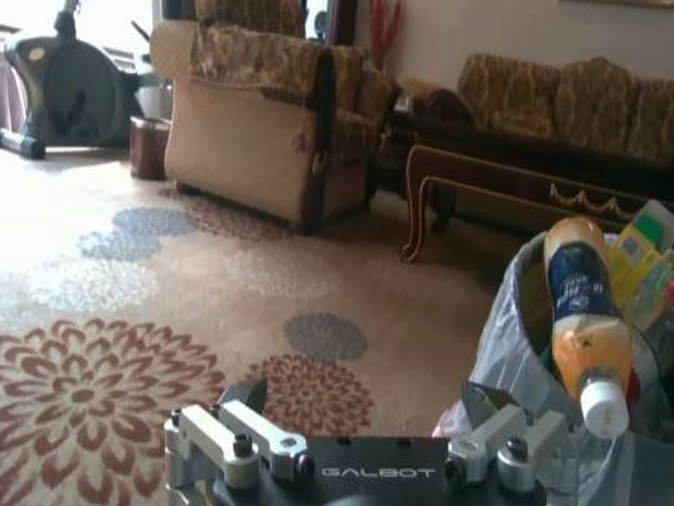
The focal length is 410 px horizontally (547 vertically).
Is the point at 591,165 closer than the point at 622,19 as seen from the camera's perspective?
Yes

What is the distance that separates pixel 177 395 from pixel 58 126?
92.75 inches

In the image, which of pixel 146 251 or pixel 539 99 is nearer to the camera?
pixel 146 251

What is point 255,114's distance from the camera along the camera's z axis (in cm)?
197.3

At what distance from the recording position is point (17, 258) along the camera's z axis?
50.85 inches

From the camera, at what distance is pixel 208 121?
2.103m

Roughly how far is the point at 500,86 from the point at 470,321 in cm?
227.9

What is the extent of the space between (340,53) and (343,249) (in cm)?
110.4

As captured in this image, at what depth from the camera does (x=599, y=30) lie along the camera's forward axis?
318.8cm

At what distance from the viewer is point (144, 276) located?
4.388 ft

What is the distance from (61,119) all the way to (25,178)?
722 millimetres

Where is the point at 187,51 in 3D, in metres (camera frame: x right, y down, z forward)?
(-0.704, -0.711, 1.936)

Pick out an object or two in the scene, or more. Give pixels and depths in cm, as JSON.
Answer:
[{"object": "bin", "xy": [518, 348], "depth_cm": 37.5}]

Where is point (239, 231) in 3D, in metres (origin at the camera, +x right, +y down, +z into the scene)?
(-0.443, -0.074, 1.883)

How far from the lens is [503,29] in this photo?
3.453 metres

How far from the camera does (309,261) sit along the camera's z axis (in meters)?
1.721

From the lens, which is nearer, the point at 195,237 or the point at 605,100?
the point at 195,237

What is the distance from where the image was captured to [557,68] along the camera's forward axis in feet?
10.385
